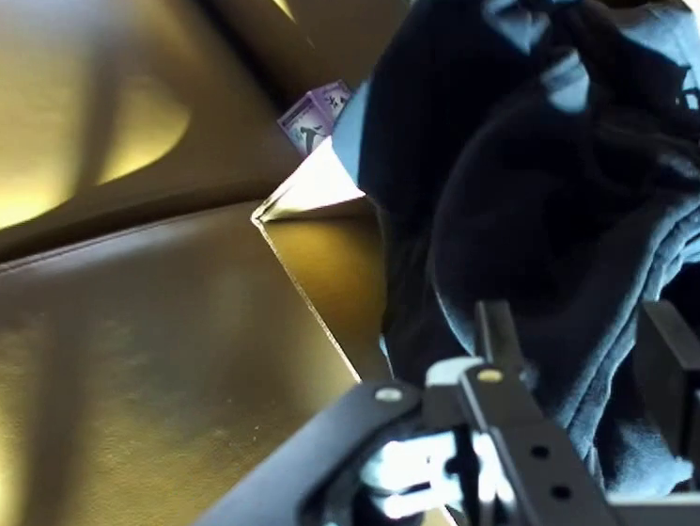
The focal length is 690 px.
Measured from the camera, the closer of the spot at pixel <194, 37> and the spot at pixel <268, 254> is the spot at pixel <268, 254>.
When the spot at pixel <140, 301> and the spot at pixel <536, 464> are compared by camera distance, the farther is the spot at pixel <140, 301>.
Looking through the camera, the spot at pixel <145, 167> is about 544 mm away.
